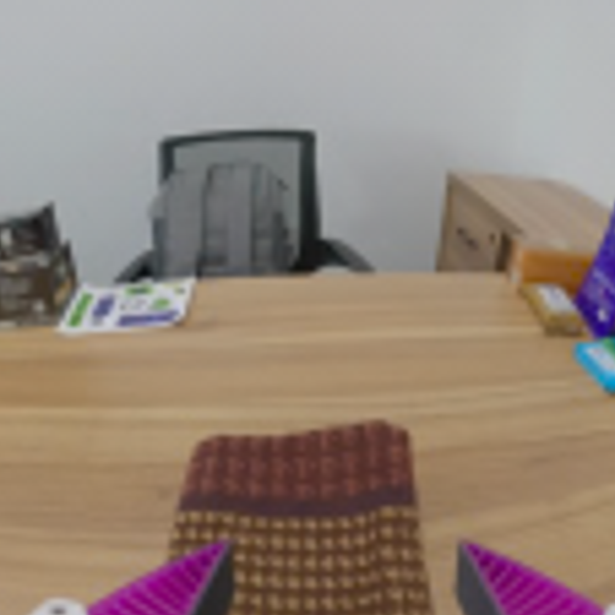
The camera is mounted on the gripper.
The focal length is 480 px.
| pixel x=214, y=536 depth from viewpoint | 304 millimetres |
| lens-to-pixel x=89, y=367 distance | 540 millimetres |
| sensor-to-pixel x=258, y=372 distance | 531 millimetres |
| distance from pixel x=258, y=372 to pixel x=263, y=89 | 1333 millimetres |
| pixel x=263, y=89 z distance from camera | 1557 millimetres |
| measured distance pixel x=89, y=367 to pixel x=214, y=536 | 324 millimetres |
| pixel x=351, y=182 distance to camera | 1756 millimetres |
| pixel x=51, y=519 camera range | 345 millimetres |
